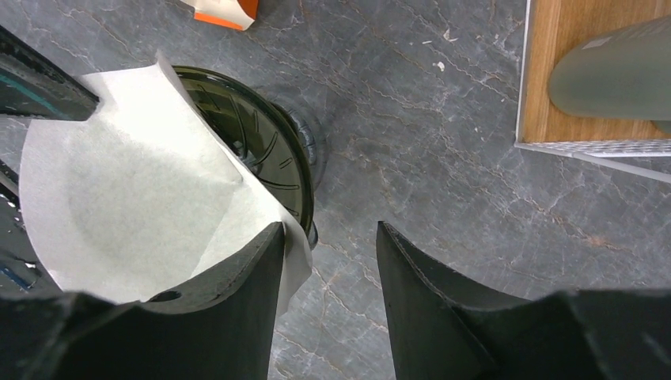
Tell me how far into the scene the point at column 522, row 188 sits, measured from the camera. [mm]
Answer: about 318 mm
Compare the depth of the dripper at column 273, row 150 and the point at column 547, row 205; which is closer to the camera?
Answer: the dripper at column 273, row 150
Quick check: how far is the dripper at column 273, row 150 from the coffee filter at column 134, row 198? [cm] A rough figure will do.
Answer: about 6 cm
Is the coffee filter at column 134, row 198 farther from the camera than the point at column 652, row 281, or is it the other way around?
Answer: the point at column 652, row 281
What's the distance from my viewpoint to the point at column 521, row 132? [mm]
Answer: about 294 mm
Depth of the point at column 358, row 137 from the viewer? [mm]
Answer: about 306 mm
